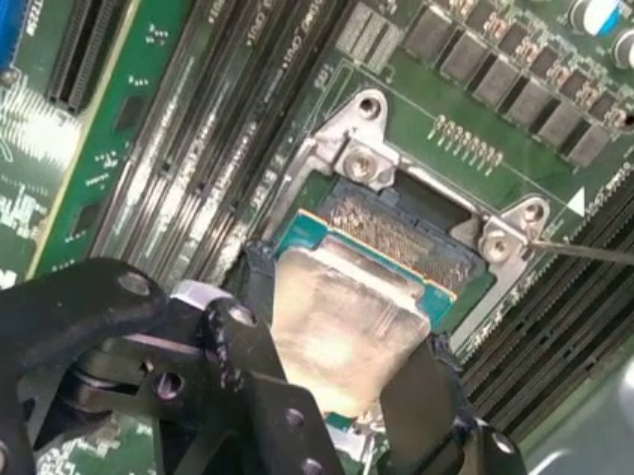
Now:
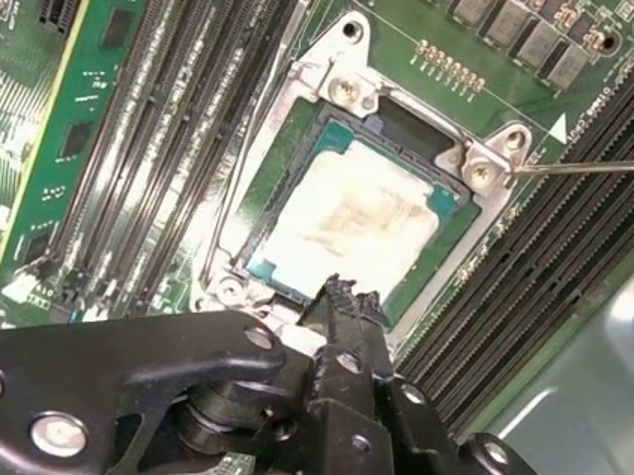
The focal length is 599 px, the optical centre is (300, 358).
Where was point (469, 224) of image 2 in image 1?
[484, 293]
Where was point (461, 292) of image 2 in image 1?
[475, 357]
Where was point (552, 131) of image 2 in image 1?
[570, 204]
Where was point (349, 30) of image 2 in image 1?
[365, 106]
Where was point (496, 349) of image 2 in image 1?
[508, 411]
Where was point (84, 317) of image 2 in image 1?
hidden
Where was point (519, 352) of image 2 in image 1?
[531, 414]
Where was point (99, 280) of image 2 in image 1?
hidden
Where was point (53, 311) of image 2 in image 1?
hidden
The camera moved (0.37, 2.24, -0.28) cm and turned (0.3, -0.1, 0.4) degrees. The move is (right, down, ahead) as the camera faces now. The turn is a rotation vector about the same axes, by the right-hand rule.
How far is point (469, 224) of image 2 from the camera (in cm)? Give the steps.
Match in image 1: (484, 293)
Lens distortion: small
With the camera's turn undone = (484, 293) rotated by (-0.3, 0.1, -0.4) degrees = (485, 295)
Disparity in y = 295 - 224 = 71 px
Pixels from centre = 295 - 358 = -63 px
Depth = (focal length * move down - pixels from centre * move ahead) / disparity = (599 * 2.24 - (-63) * (-0.28)) / 71 = (1341.76 - 17.64) / 71 = 1324.12 / 71 = 18.6 cm
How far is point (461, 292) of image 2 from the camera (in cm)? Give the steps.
Match in image 1: (475, 357)
Lens distortion: small
With the camera's turn undone = (475, 357) rotated by (-0.3, 0.1, -0.4) degrees = (476, 359)
Disparity in y = 359 - 292 = 67 px
Pixels from centre = 359 - 358 = 1 px
Depth = (focal length * move down - pixels from centre * move ahead) / disparity = (599 * 2.24 - 1 * (-0.28)) / 67 = (1341.76 - (-0.28)) / 67 = 1342.04 / 67 = 20.0 cm
